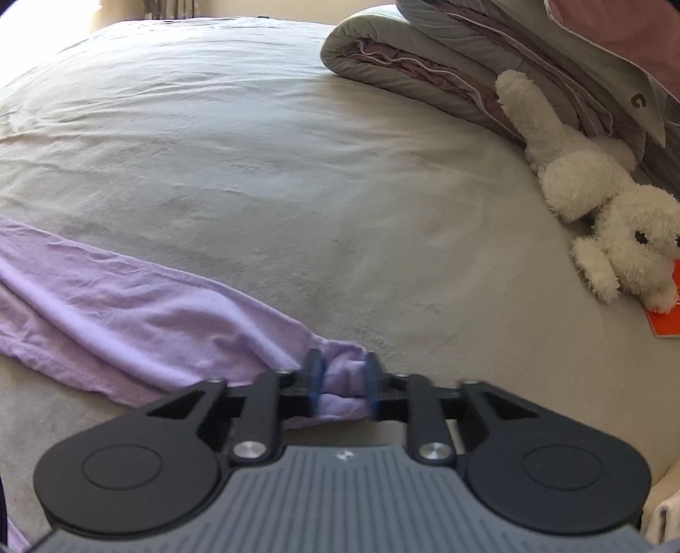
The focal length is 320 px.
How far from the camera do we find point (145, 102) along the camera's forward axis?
0.314m

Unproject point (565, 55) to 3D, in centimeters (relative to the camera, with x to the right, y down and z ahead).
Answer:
(31.1, -31.8, 27.0)

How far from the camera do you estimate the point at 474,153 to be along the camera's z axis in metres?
0.330

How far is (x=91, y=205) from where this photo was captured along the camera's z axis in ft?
0.635

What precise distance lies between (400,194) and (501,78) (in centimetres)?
22.8

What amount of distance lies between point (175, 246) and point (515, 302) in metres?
0.236

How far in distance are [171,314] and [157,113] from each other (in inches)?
11.60

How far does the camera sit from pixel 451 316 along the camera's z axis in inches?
7.44

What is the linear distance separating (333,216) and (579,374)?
0.216 meters

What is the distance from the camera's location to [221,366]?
13.2cm

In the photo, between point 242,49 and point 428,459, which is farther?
point 242,49

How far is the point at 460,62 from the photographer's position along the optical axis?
1.210 feet

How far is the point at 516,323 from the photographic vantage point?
7.56 inches

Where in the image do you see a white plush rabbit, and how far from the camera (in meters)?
(595,199), 0.250 meters

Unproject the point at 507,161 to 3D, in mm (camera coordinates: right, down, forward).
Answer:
(208, -153, 339)

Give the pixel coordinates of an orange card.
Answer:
(669, 317)

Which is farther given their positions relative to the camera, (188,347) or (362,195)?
(362,195)

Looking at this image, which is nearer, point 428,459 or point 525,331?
point 428,459

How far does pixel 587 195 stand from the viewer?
0.251 m
